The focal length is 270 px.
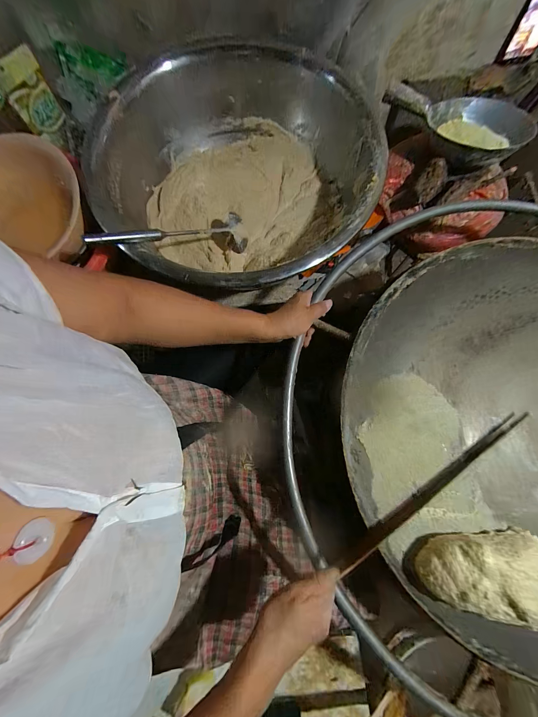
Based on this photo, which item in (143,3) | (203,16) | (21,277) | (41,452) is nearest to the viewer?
(41,452)

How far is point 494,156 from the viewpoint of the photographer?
23.23 inches

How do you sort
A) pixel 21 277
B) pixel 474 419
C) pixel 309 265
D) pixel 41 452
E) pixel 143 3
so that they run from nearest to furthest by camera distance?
pixel 41 452, pixel 21 277, pixel 474 419, pixel 309 265, pixel 143 3

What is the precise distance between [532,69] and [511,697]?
148.8 centimetres

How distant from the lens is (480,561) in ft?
0.984

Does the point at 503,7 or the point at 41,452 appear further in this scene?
the point at 503,7

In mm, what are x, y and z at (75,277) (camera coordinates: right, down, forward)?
(-205, -85, 302)

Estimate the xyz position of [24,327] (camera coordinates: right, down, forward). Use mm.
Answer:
(-166, -20, 194)

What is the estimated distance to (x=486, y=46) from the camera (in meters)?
0.705

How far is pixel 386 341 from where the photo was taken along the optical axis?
1.421 feet

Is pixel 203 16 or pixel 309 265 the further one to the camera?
pixel 203 16

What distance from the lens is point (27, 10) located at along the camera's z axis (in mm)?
614

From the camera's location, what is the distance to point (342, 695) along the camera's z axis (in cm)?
45.2

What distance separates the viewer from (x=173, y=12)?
650 millimetres

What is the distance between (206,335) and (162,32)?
2.868 ft

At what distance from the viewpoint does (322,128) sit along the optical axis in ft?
2.335

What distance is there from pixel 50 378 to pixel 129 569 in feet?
0.480

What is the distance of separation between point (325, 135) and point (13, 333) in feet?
2.697

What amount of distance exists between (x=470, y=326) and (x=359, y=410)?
23.0 centimetres

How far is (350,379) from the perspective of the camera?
1.370ft

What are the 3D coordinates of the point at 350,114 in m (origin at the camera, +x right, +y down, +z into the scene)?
(0.194, -0.571, 0.667)

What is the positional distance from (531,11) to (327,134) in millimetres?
511
